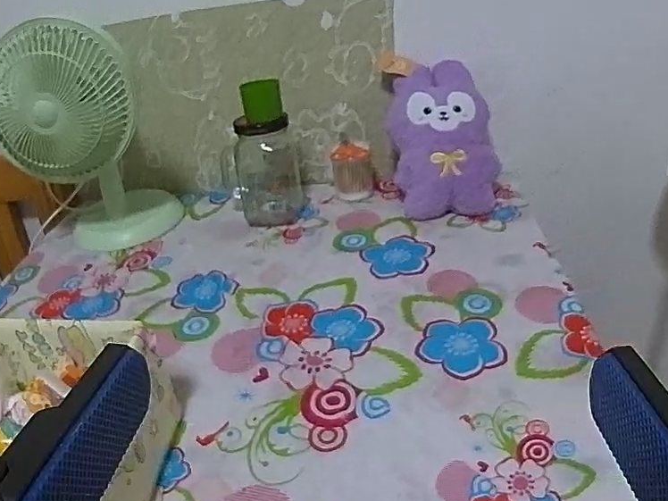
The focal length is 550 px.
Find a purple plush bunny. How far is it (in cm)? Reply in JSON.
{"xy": [445, 140], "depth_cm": 69.6}
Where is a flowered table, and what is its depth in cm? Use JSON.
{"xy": [373, 387], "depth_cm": 43.6}
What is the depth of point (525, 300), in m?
0.525
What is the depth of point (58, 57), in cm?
55.1
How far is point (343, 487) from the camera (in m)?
0.342
